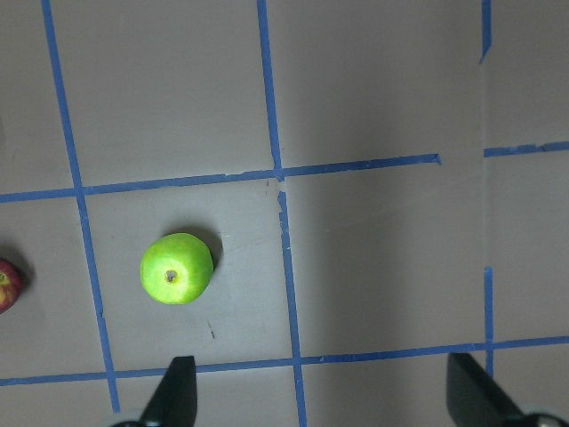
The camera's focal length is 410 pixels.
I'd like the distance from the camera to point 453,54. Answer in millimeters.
around 454 mm

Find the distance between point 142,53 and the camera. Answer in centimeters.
around 46.1 cm

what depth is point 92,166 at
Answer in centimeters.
around 48.5 cm

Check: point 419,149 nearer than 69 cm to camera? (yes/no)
yes

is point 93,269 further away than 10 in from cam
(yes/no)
yes

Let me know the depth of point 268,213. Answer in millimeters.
around 489 mm

